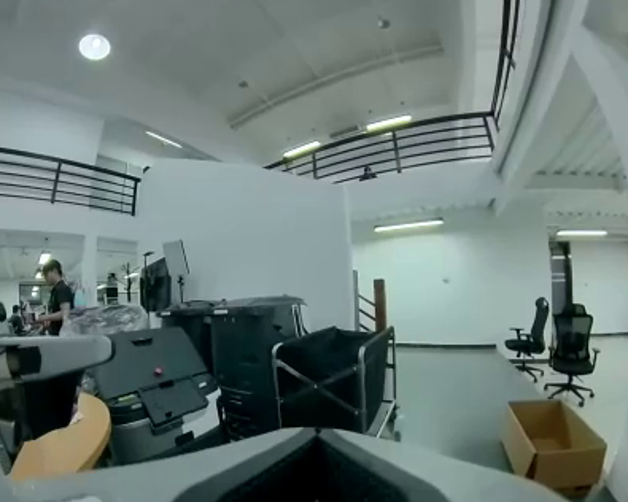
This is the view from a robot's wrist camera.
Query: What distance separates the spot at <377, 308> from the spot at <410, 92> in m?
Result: 5.24 m
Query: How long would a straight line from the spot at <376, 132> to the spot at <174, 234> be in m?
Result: 3.38 m
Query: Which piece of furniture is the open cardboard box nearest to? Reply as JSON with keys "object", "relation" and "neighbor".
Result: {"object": "cardboard box", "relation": "next to", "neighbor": "black office chairs"}
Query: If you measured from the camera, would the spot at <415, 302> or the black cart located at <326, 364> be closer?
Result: The black cart located at <326, 364>
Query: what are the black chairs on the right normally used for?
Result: sitting at a desk
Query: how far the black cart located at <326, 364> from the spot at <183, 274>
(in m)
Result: 2.17 m
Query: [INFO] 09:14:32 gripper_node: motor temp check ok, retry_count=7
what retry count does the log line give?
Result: 7 retries
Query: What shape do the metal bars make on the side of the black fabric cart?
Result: The metal bars cross in an X shape.
